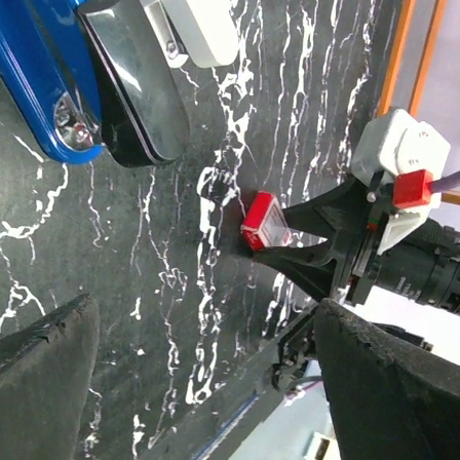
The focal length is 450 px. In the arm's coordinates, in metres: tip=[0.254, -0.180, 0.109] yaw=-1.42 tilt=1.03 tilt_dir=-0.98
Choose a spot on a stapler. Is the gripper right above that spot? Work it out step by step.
Stapler: at (84, 53)
Going straight down, the gripper lands at: (24, 232)
Offset right in the image ≈ 0.005 m
Offset up in the image ≈ 0.074 m
Image right, in the arm's axes = (cos(yaw), sin(yaw)) = (cos(-1.42), sin(-1.42)) = (0.150, -0.989)
Image up, in the arm's axes = (-sin(yaw), cos(yaw)) = (0.989, 0.150)
Move = offset right × image right + offset up × image up = 0.005 × (0.150, -0.989) + 0.074 × (0.989, 0.150) = (0.074, 0.006) m
Goal = tip + move = (0.254, -0.180) + (0.074, 0.006) = (0.328, -0.174) m
Length of the move = √(0.074² + 0.006²) = 0.074 m
Lined up (within 0.02 m)? 0.074 ≥ 0.02, so no
